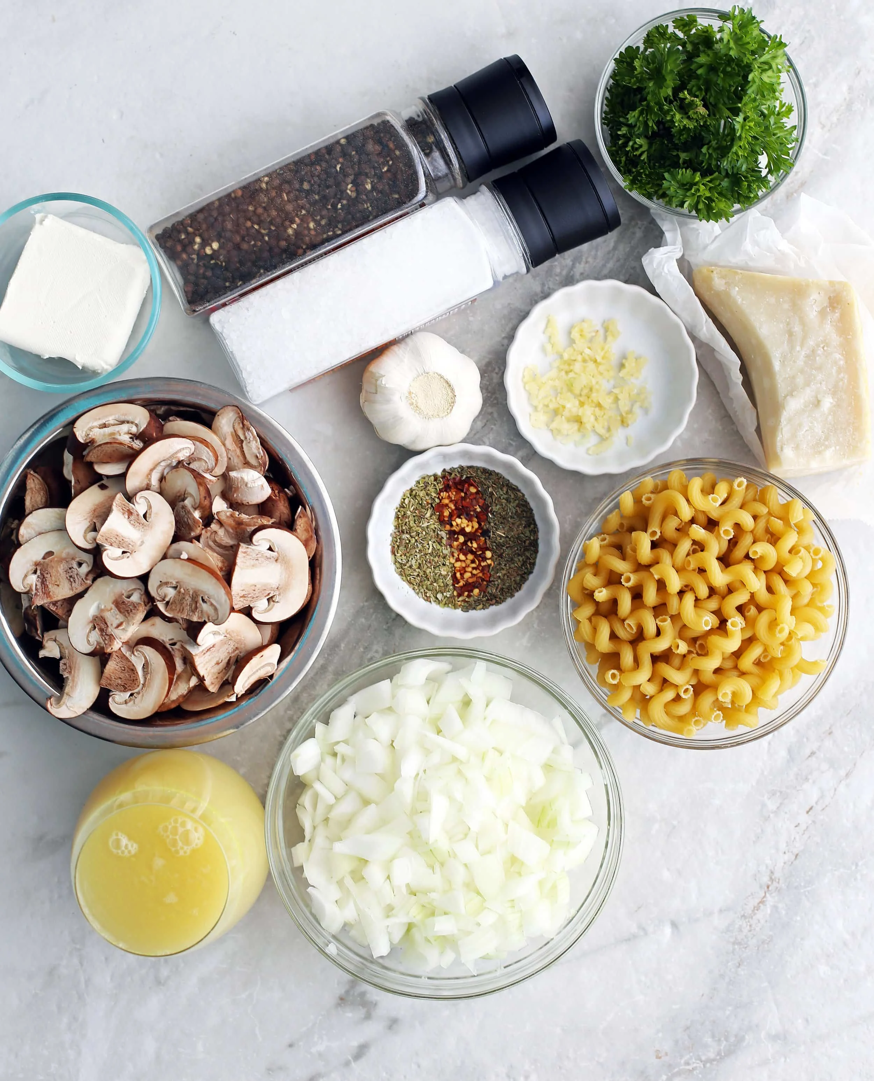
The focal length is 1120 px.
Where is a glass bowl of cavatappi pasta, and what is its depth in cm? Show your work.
Pixel: (706, 603)
Edges: (673, 746), (736, 463)
Size in the image = sqrt((736 - 673)^2 + (746 - 463)^2) = 290 px
True size: about 12.9 cm
Distance = focal length * true size / size in the image = 1120 * 12.9 / 290 = 49.8 cm
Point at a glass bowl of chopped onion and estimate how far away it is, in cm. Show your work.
Pixel: (444, 823)
Edges: (269, 845), (619, 800)
Size in the image = sqrt((619 - 269)^2 + (845 - 800)^2) = 353 px
True size: about 15.7 cm
Distance = focal length * true size / size in the image = 1120 * 15.7 / 353 = 49.8 cm
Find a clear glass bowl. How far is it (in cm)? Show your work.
Pixel: (457, 974)
Edges: (282, 896), (616, 786)
Size in the image = sqrt((616 - 282)^2 + (896 - 786)^2) = 352 px
True size: about 16.4 cm
Distance = focal length * true size / size in the image = 1120 * 16.4 / 352 = 52.2 cm
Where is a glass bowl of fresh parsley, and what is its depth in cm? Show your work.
Pixel: (701, 113)
Edges: (641, 201), (759, 22)
Size in the image = sqrt((759 - 641)^2 + (201 - 22)^2) = 214 px
True size: about 9.8 cm
Distance = focal length * true size / size in the image = 1120 * 9.8 / 214 = 51.3 cm
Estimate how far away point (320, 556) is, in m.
0.48
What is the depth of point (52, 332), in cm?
50.2
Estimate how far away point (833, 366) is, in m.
0.54
